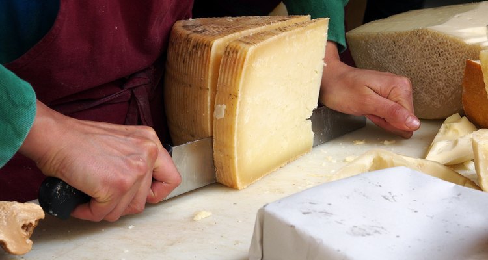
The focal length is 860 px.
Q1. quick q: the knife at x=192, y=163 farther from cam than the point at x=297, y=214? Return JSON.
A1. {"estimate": true}

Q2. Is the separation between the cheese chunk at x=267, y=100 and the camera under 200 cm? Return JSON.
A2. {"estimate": true}

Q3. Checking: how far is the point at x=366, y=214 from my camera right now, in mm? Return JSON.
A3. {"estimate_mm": 801}

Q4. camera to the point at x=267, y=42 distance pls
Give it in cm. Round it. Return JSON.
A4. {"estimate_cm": 104}

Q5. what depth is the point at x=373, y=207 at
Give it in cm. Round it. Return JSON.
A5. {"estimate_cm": 81}

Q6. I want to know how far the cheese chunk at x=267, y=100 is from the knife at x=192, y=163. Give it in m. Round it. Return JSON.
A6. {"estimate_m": 0.12}

